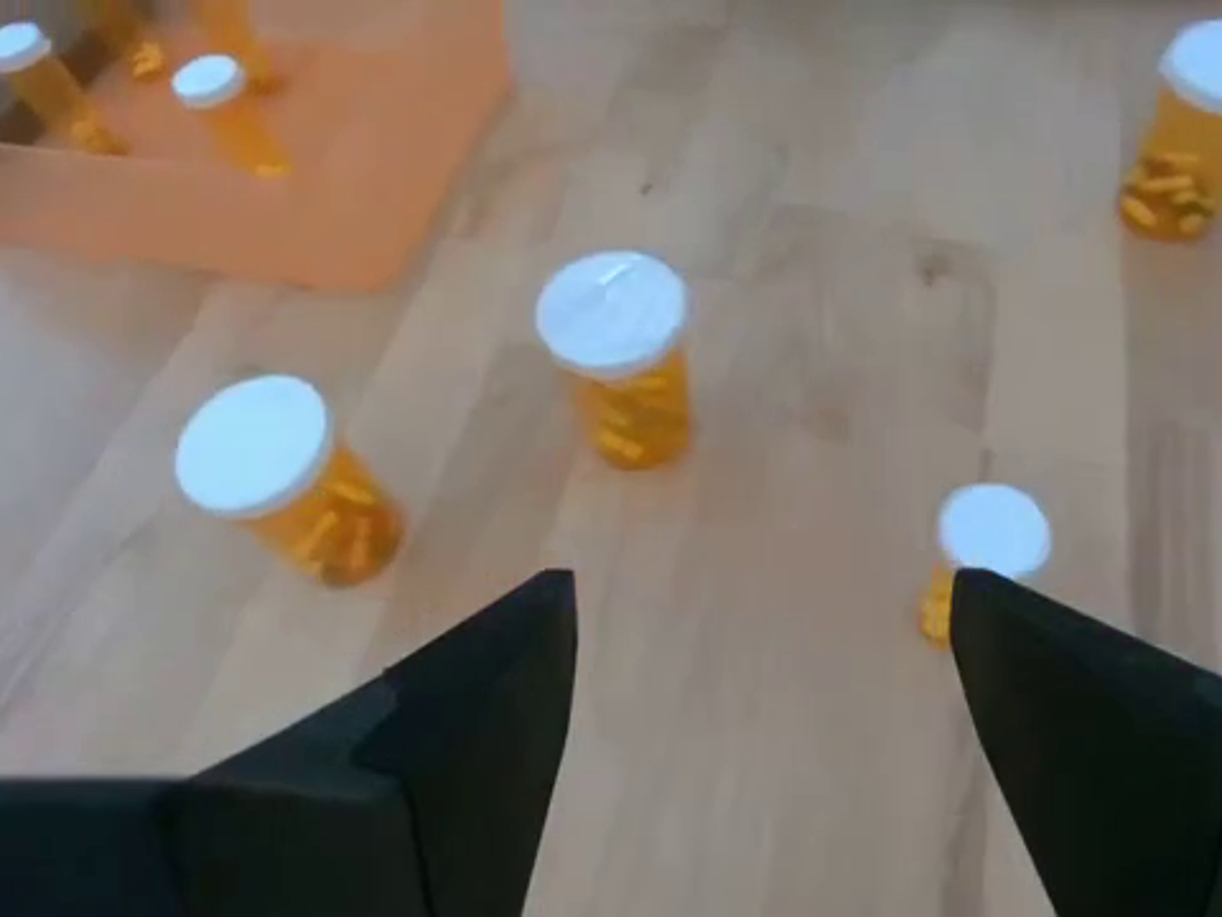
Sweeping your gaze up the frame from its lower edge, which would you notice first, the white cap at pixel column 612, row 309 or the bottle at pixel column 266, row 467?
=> the bottle
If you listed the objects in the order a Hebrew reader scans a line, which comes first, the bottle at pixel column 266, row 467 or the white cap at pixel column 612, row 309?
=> the white cap
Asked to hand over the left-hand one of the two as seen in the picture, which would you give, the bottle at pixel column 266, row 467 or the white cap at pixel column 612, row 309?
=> the bottle
